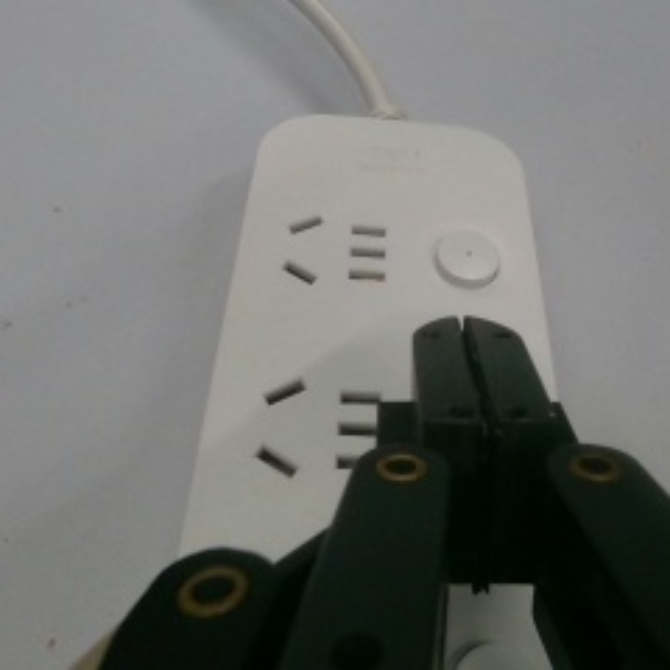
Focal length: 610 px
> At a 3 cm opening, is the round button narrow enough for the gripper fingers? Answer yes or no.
Yes.
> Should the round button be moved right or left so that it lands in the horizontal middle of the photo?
Left.
